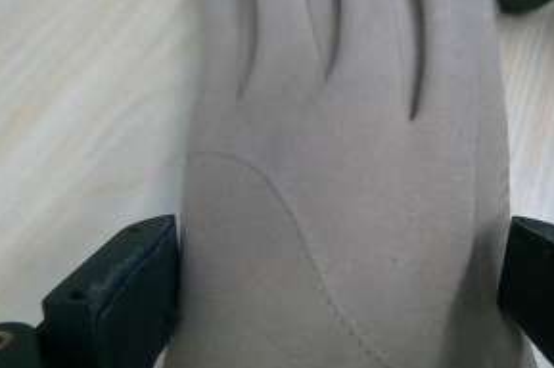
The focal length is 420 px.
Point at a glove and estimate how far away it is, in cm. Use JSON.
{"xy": [346, 342], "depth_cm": 9.3}
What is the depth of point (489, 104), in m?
0.13
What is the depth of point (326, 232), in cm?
10.2
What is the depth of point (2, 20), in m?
0.15
